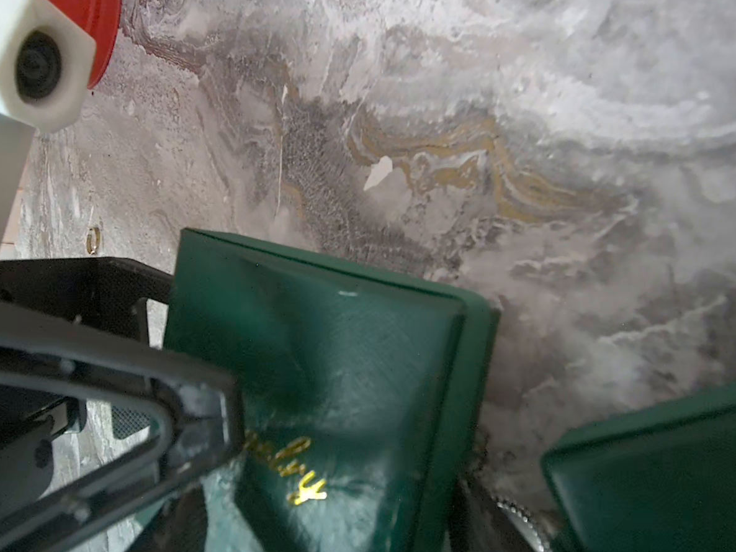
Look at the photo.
**How much reach is still needed along the approach axis to get level with the small white scrap at [381, 169]?
1. 7.5 centimeters 2. 1.7 centimeters 3. 15.7 centimeters 4. 3.6 centimeters**
1

**With depth held fixed, what translation aligns the gripper with the small white scrap at [381, 169]?
1. 1.6 centimeters right and 5.1 centimeters down 2. 1.6 centimeters right and 5.1 centimeters up**
2

